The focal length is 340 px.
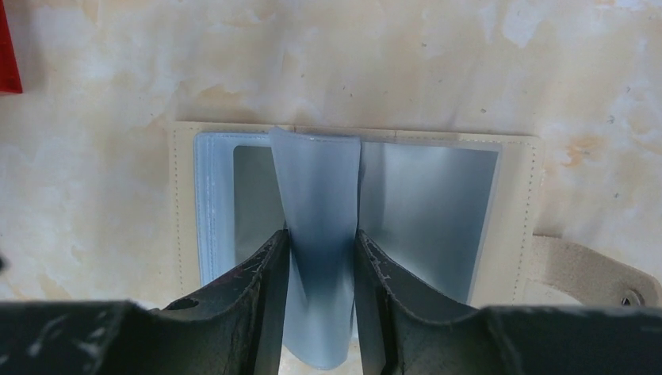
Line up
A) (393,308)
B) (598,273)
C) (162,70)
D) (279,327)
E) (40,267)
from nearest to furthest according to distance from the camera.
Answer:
(393,308)
(279,327)
(598,273)
(162,70)
(40,267)

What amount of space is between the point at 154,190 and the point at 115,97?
4.8 centimetres

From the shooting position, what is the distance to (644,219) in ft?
0.447

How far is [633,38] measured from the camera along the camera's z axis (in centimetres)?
12.8

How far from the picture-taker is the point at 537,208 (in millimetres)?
142

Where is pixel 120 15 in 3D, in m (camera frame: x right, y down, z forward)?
(-0.097, -0.079, 0.156)

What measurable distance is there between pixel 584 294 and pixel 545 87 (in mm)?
84

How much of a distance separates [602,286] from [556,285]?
0.052ft

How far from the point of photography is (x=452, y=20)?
136mm

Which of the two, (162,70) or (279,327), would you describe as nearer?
(279,327)

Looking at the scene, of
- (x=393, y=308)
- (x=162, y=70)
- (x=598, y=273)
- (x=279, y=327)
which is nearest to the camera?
(x=393, y=308)

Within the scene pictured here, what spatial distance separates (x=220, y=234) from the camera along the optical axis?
6.52 inches

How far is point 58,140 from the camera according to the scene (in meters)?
0.172

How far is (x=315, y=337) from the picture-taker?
0.147m

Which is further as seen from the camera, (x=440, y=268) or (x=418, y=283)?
(x=440, y=268)

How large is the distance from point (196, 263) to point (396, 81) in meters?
0.128

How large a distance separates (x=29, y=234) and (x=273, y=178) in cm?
14.3

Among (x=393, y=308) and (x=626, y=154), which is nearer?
(x=393, y=308)

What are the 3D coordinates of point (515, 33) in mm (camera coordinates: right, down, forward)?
(72, -60, 133)

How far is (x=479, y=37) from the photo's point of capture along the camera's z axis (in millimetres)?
135

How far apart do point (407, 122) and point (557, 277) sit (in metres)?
0.091

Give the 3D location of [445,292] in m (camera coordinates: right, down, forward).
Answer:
(0.051, 0.046, 0.150)

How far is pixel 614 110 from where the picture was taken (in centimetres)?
13.2
